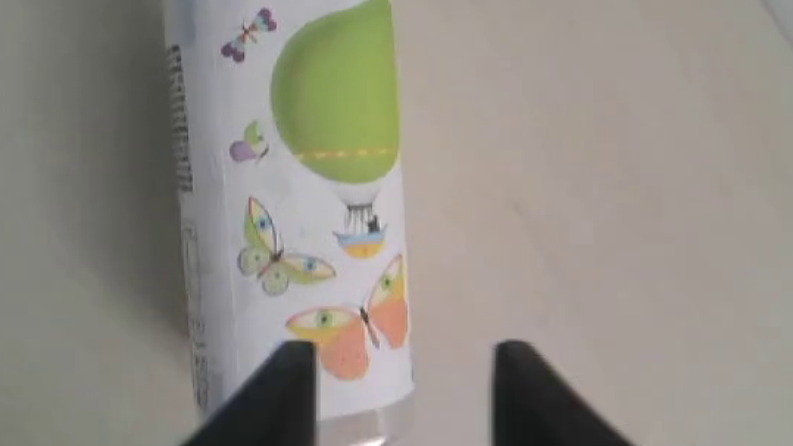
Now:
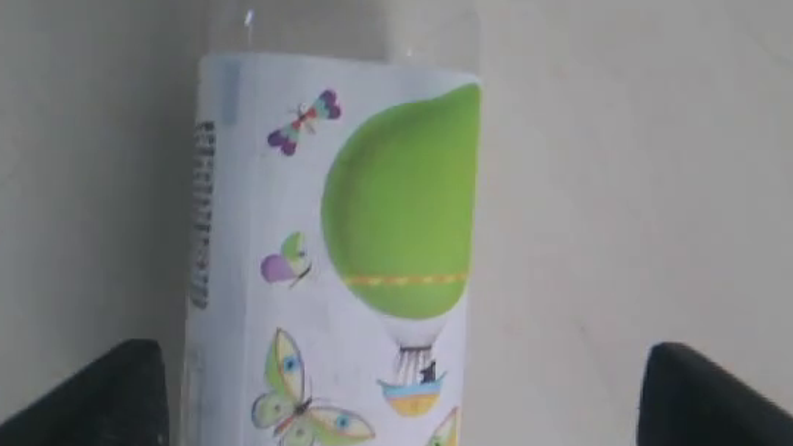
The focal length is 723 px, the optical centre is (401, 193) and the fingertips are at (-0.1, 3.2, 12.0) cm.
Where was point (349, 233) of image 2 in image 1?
[295, 119]
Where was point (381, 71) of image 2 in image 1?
out of view
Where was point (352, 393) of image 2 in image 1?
[314, 243]
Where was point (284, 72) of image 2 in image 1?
out of view
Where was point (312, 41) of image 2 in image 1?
out of view
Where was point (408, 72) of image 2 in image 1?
out of view
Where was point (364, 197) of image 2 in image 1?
[303, 90]
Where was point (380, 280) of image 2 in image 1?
[324, 154]
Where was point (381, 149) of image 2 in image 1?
[313, 51]
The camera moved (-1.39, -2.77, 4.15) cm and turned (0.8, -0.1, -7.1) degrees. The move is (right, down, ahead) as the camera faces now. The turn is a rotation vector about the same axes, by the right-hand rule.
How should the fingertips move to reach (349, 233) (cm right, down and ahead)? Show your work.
Match in image 1: (295, 119)
Lens distortion: small
Without the rotation = (295, 119) rotated by (-0.8, 0.1, 7.1) degrees = (306, 117)
Disparity in y = 117 - 233 = -116 px
Pixels from centre = 117 - 193 = -76 px
Depth = (focal length * move down - pixels from centre * move ahead) / disparity = (723 * (-2.77) - (-76) * 4.15) / (-116) = (-2002.71 - (-315.4)) / (-116) = -1687.31 / (-116) = 14.5 cm
Right of the camera = (x - centre x) * depth / focal length = (349 - 401) * 14.5 / 723 = -1.0 cm
Down from the camera = (y - centre y) * depth / focal length = (233 - 193) * 14.5 / 723 = 0.8 cm
Offset = (right, down, depth) - fingertips = (-1.0, 0.8, 14.5) - (-0.1, 3.2, 12.0) = (-0.9, -2.4, 2.5) cm
Between the fingers? no
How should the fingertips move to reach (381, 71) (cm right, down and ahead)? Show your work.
Match in image 1: out of view, so can't triangulate
Depth ≈ 14.6 cm
Right of the camera = (x - centre x) * depth / focal length = (381 - 401) * 14.6 / 723 = -0.4 cm
Down from the camera = (y - centre y) * depth / focal length = (71 - 193) * 14.6 / 723 = -2.5 cm
Offset = (right, down, depth) - fingertips = (-0.4, -2.5, 14.6) - (-0.1, 3.2, 12.0) = (-0.3, -5.7, 2.6) cm
Between the fingers? no
